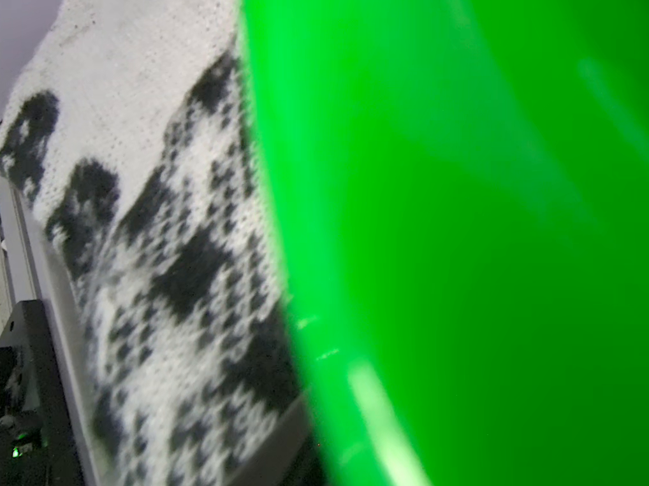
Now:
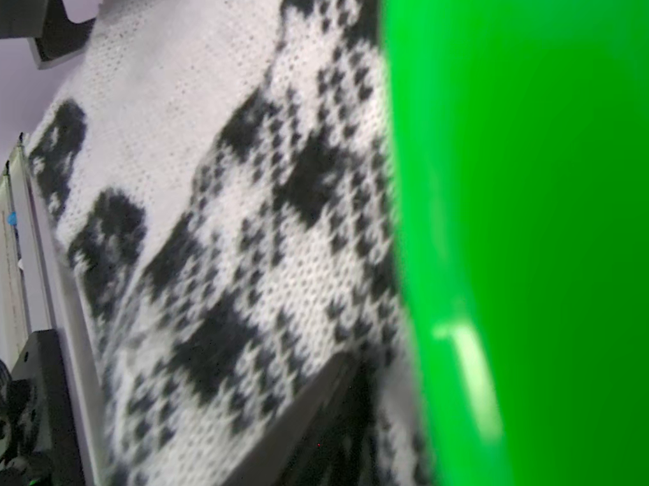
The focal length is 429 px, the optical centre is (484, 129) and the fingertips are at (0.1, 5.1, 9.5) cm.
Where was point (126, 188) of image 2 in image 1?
[100, 156]
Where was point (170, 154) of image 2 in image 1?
[141, 118]
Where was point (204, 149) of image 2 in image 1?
[174, 108]
